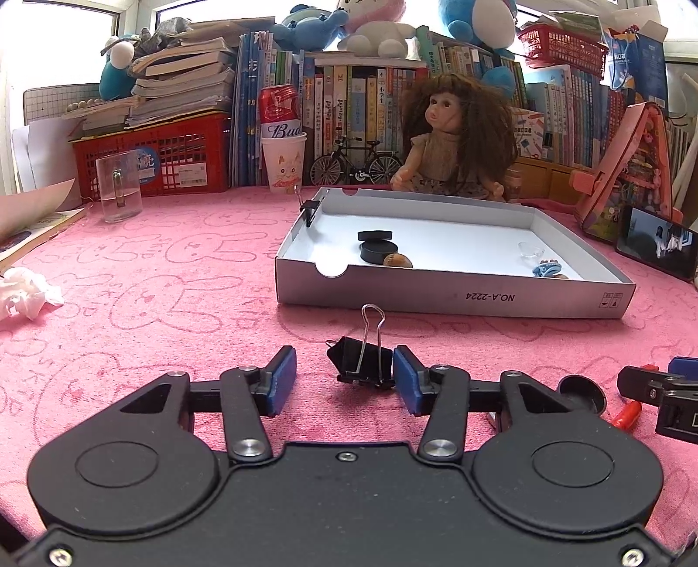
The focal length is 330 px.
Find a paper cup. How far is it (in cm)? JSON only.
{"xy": [282, 152], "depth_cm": 48.6}
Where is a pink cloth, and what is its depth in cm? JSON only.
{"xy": [173, 286], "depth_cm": 24.4}
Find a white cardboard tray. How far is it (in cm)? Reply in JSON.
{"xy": [461, 244], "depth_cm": 34.1}
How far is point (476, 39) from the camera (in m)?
0.50
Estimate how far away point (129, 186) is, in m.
0.41
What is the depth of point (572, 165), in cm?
55.6
